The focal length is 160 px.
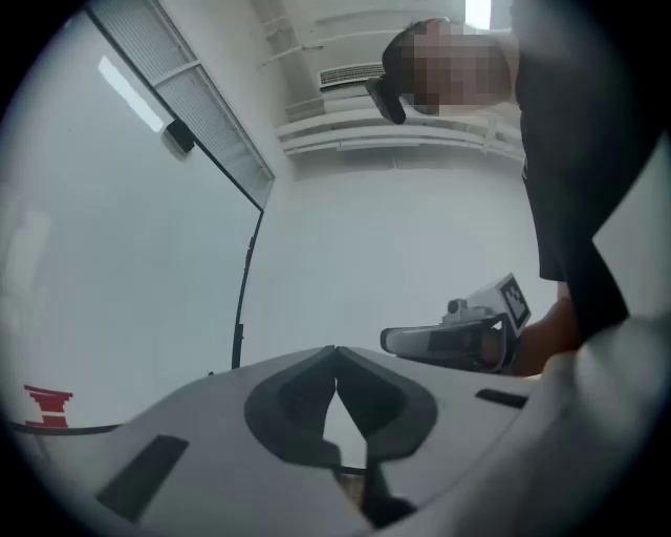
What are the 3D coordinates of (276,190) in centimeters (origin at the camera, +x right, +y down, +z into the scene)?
(-53.7, -72.7, 131.2)

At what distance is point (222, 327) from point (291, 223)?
110.9 cm

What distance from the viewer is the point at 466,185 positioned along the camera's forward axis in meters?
1.227

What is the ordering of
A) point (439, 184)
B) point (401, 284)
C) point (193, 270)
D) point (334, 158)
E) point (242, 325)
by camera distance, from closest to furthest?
point (193, 270) → point (242, 325) → point (401, 284) → point (439, 184) → point (334, 158)

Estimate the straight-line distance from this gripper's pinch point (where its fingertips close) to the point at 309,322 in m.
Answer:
1.076

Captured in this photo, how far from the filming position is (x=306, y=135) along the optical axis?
1.262m

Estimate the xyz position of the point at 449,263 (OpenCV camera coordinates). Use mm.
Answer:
(869, -46, 1056)

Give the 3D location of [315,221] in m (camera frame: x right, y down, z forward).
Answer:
(-0.180, -0.432, 1.385)

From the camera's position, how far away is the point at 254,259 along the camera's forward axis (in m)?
1.110

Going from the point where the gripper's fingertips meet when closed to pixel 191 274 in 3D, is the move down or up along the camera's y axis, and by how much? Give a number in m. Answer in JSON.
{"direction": "up", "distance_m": 0.038}

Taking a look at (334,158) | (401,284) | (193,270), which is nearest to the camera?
(193,270)

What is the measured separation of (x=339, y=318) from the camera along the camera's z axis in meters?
1.089

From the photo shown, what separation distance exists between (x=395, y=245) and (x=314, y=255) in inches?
25.70

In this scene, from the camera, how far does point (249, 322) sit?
1.040m

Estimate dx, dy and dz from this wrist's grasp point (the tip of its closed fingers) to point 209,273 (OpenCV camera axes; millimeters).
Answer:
(-471, -41, 385)

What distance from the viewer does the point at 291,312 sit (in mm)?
1164

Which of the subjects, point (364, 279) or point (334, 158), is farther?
point (334, 158)

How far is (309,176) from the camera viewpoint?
1.598 m

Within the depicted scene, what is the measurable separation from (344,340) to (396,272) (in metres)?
0.612

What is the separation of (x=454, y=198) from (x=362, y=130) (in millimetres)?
1057

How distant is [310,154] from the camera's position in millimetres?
1739

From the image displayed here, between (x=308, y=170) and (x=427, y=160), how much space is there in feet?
4.387

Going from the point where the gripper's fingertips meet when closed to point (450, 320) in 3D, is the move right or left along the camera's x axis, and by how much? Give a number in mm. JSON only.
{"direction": "right", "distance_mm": 143}

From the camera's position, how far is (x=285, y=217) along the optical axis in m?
1.466

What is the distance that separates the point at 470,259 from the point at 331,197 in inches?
52.07

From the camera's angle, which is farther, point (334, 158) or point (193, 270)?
point (334, 158)
